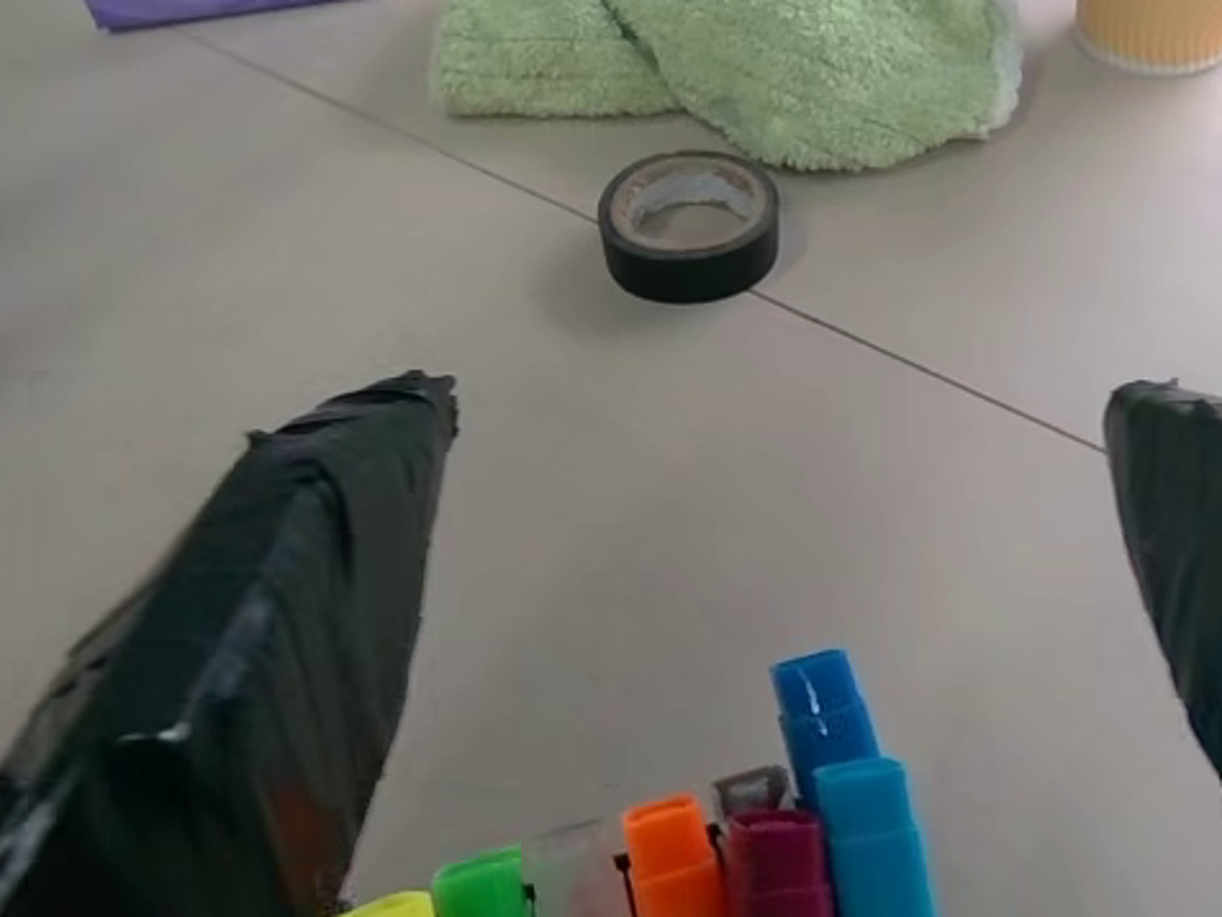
**Question:** In 'the black tape roll is ___ the camera than the pink cap at 774,848', which phrase, closer to or farther from, would make the sentence right?
**Answer:** Farther from.

**Question:** In image coordinates where y increases downward, which object has the smaller y value: the pink cap at 774,848 or the black tape roll?
**Answer:** The black tape roll.

